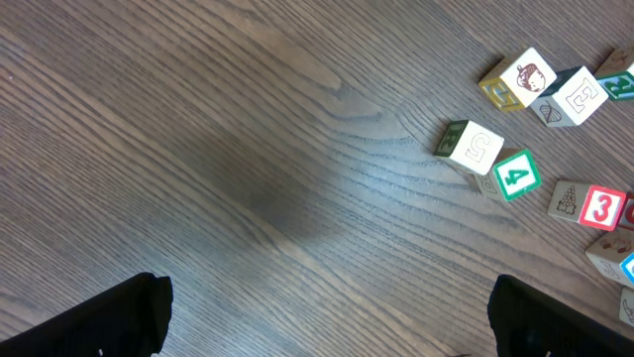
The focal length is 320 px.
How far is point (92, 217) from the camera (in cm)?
24.6
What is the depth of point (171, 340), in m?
0.260
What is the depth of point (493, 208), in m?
0.263
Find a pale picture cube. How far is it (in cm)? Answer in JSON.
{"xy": [576, 95], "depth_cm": 22.5}
